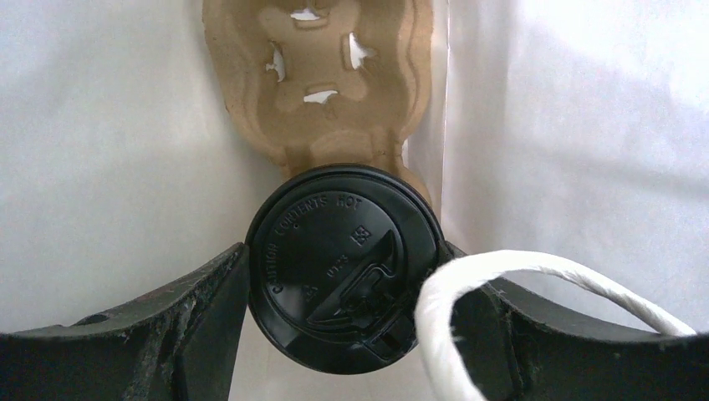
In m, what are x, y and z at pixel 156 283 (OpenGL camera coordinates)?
(-0.127, -0.052, -0.231)

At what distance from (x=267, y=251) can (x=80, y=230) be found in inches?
5.94

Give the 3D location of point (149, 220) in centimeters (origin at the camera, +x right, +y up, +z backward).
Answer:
(-12.4, -1.0, -21.6)

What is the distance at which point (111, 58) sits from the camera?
0.602 feet

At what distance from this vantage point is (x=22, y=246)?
0.661 ft

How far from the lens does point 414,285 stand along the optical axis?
0.127 meters

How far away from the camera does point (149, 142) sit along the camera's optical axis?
0.662 feet

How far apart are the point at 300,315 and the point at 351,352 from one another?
0.072 feet

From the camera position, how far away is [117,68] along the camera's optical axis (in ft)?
0.608

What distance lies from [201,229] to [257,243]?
4.65 inches

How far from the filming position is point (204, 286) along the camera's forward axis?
9.4cm

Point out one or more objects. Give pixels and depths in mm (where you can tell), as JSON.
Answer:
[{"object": "brown pulp carrier", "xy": [322, 92]}, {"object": "white paper bag", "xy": [100, 167], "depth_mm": 199}, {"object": "white rope handle", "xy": [502, 267]}, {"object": "round black lid", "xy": [343, 263], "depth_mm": 124}]

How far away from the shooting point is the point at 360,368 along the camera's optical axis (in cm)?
12.5

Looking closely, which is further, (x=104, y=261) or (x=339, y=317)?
(x=104, y=261)

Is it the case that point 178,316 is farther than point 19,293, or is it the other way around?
point 19,293

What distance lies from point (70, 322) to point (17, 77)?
14.6 centimetres

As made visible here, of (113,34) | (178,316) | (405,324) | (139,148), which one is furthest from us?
(139,148)

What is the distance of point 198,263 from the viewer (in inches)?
9.24
